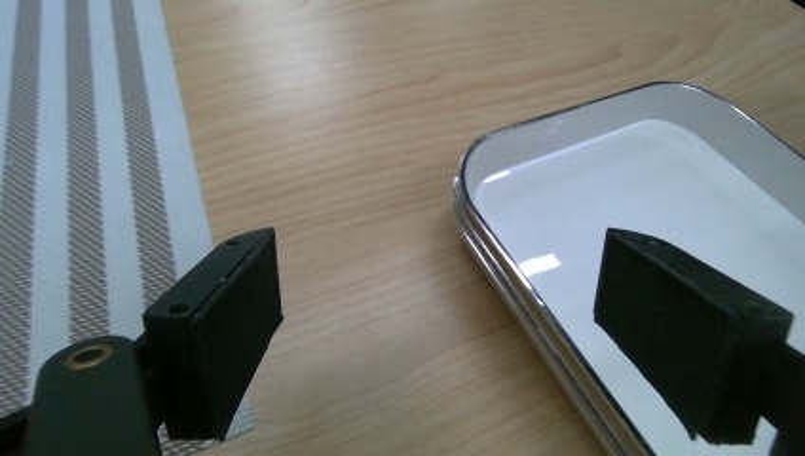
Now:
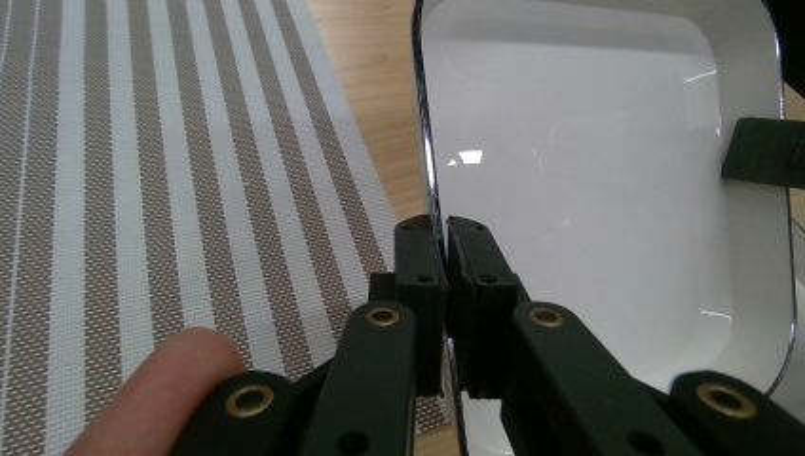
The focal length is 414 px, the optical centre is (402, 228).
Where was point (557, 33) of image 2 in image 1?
out of view
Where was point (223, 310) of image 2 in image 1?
out of view
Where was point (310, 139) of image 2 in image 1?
[112, 106]
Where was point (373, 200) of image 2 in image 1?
[178, 166]
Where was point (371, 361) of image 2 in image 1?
on the gripper
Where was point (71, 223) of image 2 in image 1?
out of view
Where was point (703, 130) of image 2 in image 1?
out of view
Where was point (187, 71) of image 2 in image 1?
out of view
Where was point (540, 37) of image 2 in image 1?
out of view
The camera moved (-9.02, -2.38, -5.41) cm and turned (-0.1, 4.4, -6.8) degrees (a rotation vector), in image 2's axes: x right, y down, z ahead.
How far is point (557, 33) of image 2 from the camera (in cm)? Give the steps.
In image 1: out of view, so can't triangulate
Depth by eye ≈ 16.5 cm
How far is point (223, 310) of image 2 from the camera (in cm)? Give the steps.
In image 1: out of view, so can't triangulate
Depth by eye ≈ 17.3 cm
